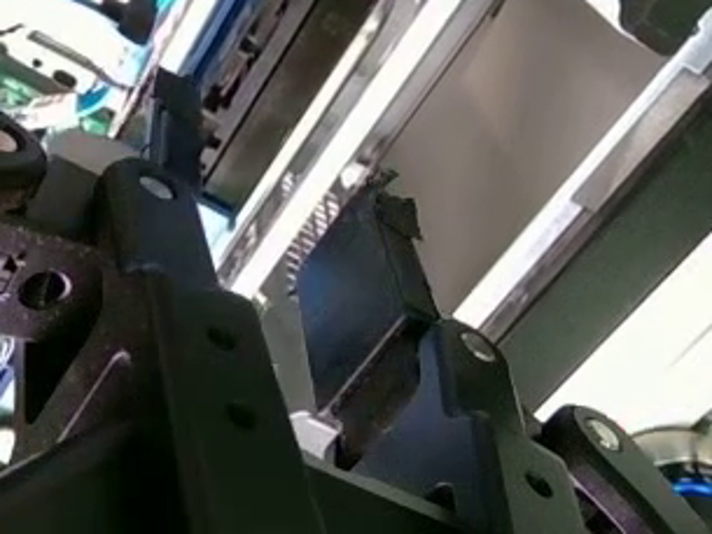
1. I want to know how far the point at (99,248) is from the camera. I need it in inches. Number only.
4.2
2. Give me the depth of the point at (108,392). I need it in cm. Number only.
9.2
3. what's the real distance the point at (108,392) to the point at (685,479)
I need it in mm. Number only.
391
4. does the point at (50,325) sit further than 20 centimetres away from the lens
no
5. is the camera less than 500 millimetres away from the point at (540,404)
yes
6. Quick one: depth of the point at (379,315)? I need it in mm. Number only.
133
